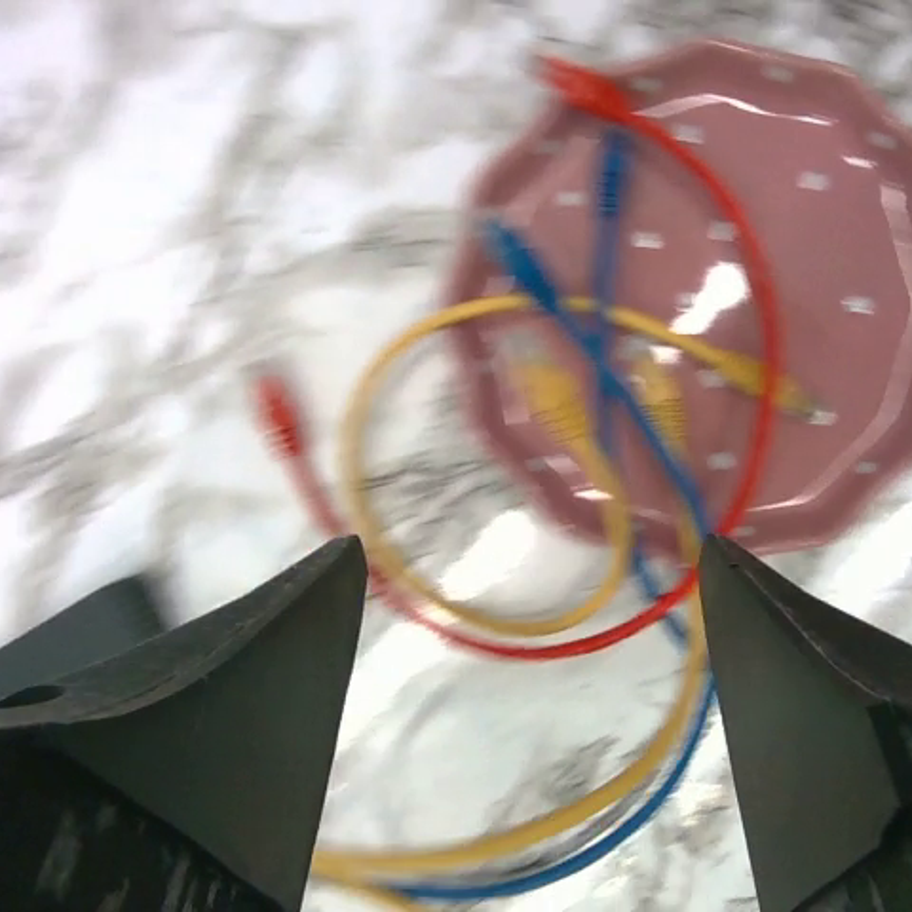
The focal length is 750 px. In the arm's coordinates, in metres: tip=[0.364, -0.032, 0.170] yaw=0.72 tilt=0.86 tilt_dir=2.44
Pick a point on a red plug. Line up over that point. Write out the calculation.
Red plug: pixel (582, 86)
Where the gripper would land: (608, 498)
Gap right in the picture ≈ -0.010 m
Gap up in the picture ≈ 0.169 m
Picture right, in the arm's axes = (cos(yaw), sin(yaw)) = (cos(0.72), sin(0.72)) = (0.752, 0.659)
Picture up, in the arm's axes = (-sin(yaw), cos(yaw)) = (-0.659, 0.752)
Move = gap right × picture right + gap up × picture up = -0.010 × (0.752, 0.659) + 0.169 × (-0.659, 0.752) = (-0.119, 0.120) m
New position = tip + move = (0.364, -0.032) + (-0.119, 0.120) = (0.245, 0.088) m
Distance to move = √((-0.119)² + 0.120²) = 0.169 m
Lined up to begin with (within 0.02 m)? 0.169 ≥ 0.02, so no
